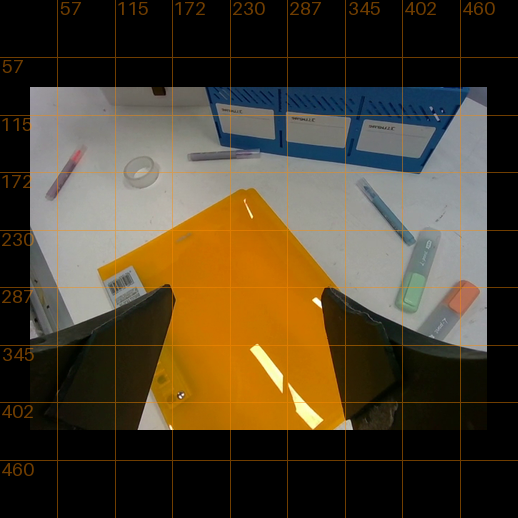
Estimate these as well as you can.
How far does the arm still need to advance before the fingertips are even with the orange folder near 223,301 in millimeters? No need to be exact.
~101 millimetres

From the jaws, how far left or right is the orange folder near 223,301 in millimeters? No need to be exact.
left: 39 millimetres

